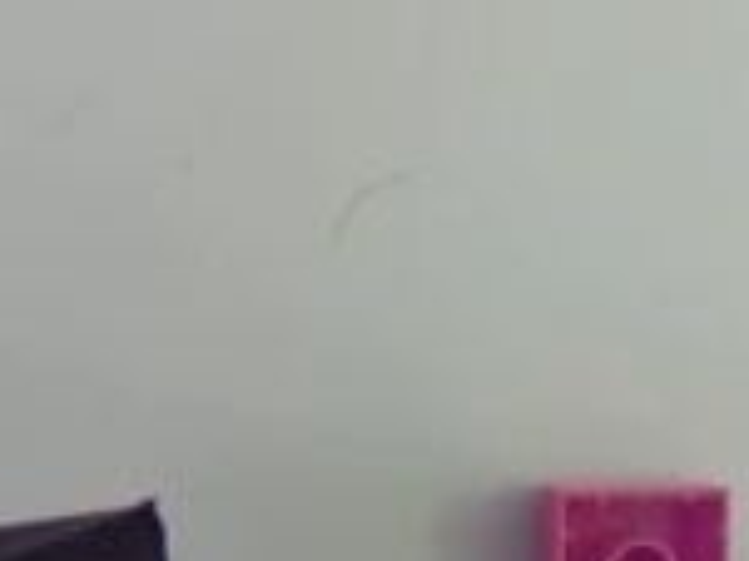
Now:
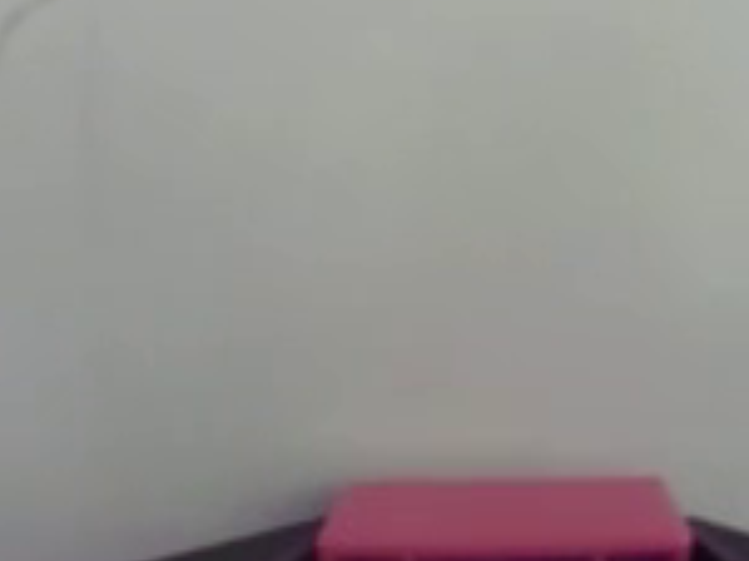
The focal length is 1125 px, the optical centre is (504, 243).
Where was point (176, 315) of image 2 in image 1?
[439, 368]
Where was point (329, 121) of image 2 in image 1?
[539, 278]
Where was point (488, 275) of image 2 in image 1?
[609, 368]
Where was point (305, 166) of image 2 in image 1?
[522, 299]
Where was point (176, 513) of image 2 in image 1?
[418, 479]
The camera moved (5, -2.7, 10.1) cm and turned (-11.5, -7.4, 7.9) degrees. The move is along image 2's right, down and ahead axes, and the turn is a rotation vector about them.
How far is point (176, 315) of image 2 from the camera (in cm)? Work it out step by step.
In image 1: (439, 368)
Lens distortion: too large to triangulate
Depth by eye: about 11.4 cm
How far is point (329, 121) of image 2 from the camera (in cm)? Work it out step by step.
In image 1: (539, 278)
Lens distortion: small
Corrected for the turn = (539, 278) rotated by (11.5, 7.4, -7.9) degrees = (676, 34)
Disparity in x = 676 - 329 = 347 px
Pixels from centre = 676 - 504 = 172 px
Depth = (focal length * move right - pixels from centre * move ahead) / disparity = (1125 * 5 - 172 * 10.1) / 347 = (5625 - 1737.2) / 347 = 3887.8 / 347 = 11.2 cm
